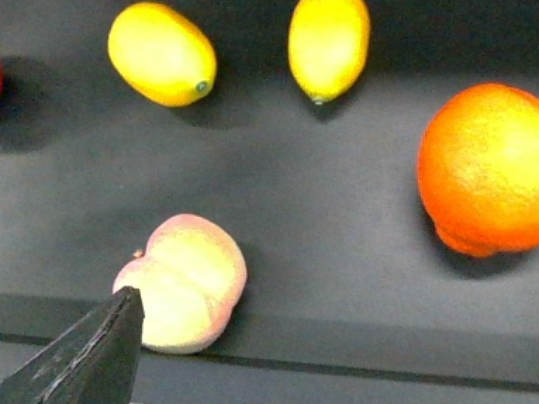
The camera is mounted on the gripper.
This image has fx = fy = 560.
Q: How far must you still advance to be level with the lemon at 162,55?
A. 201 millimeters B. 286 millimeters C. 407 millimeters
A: B. 286 millimeters
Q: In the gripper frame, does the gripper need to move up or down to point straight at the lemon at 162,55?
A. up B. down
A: B. down
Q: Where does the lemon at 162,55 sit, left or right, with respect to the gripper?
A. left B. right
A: A. left
